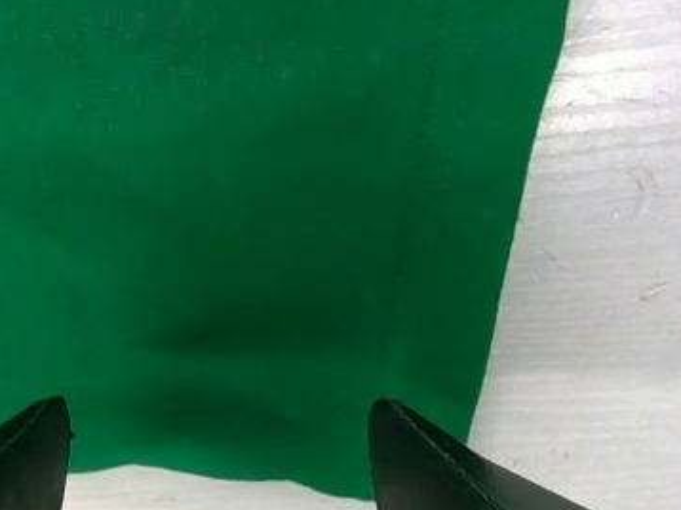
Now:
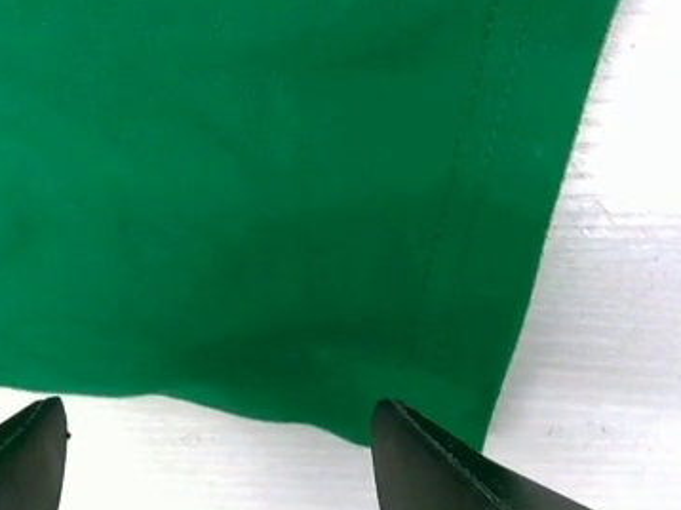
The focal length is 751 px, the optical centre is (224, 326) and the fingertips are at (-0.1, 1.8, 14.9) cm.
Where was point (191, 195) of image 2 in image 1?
[140, 273]
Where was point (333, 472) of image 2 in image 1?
out of view
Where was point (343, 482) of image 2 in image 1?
out of view
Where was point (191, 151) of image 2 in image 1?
[136, 231]
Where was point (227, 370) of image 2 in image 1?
[195, 435]
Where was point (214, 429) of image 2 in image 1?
[186, 490]
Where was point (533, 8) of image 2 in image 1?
[472, 77]
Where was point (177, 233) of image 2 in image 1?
[131, 311]
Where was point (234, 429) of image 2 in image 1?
[207, 489]
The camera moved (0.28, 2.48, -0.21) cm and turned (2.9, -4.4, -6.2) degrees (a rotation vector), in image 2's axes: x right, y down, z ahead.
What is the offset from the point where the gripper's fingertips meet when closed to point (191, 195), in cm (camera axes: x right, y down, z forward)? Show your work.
In image 1: (140, 273)
Lens distortion: small
Corrected for the turn = (140, 273) rotated by (-2.9, 4.4, 6.2) degrees = (202, 306)
Disparity in y = 306 - 195 = 111 px
Pixels from centre = 306 - 326 = -20 px
Depth = (focal length × move down - pixels from centre × move ahead) / disparity = (751 × 2.48 - (-20) × (-0.21)) / 111 = (1862.48 - 4.2) / 111 = 1858.28 / 111 = 16.7 cm
Right of the camera = (x - centre x) × depth / focal length = (191 - 224) × 16.7 / 751 = -0.7 cm
Down from the camera = (y - centre y) × depth / focal length = (195 - 326) × 16.7 / 751 = -2.9 cm
From the fingertips = (right, down, depth) - fingertips = (-0.7, -2.9, 16.7) - (-0.1, 1.8, 14.9) = (-0.6, -4.7, 1.8) cm
Is that point where the fingertips would close? no
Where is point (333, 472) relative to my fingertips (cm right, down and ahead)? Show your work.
In image 1: out of view, so can't triangulate
Estimated depth ≈ 19.1 cm
Right of the camera = (x - centre x) × depth / focal length = (333 - 224) × 19.1 / 751 = 2.8 cm
Down from the camera = (y - centre y) × depth / focal length = (472 - 326) × 19.1 / 751 = 3.7 cm
From the fingertips = (right, down, depth) - fingertips = (2.8, 3.7, 19.1) - (-0.1, 1.8, 14.9) = (2.9, 1.9, 4.2) cm
Is that point where the fingertips would close? no
